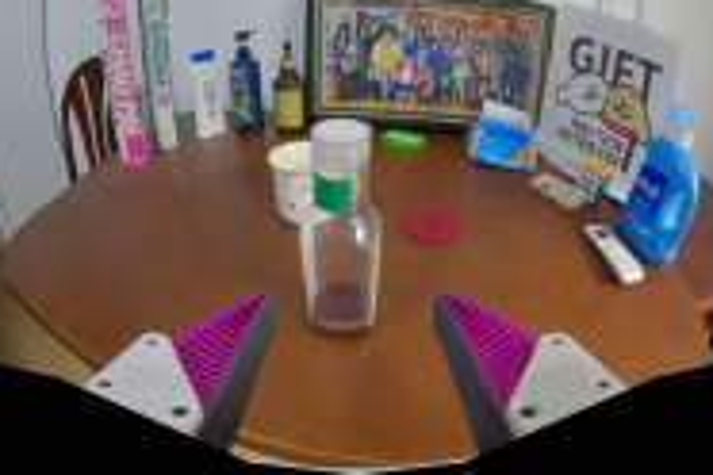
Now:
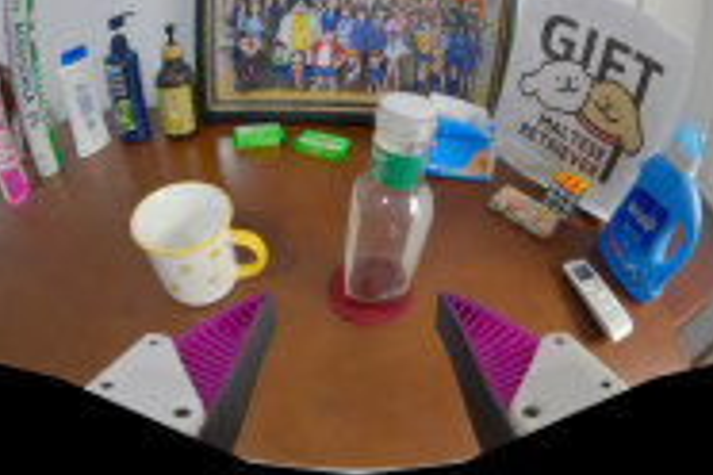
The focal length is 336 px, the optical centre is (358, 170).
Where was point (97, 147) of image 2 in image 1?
[215, 132]
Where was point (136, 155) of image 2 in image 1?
[248, 142]
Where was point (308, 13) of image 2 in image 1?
[393, 41]
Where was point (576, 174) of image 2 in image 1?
[602, 164]
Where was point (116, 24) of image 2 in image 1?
[242, 38]
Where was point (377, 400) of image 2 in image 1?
[438, 289]
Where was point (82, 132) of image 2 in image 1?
[204, 118]
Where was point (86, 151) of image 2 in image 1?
[205, 133]
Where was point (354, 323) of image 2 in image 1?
[425, 243]
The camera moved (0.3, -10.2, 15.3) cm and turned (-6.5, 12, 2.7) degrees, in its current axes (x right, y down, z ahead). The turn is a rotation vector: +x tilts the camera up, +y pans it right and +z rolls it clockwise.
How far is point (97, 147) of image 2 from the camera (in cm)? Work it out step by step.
In image 1: (215, 132)
Lens distortion: too large to triangulate
Estimated depth ≈ 47.5 cm
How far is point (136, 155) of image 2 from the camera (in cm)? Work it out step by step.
In image 1: (248, 142)
Lens distortion: too large to triangulate
Estimated depth ≈ 48.1 cm
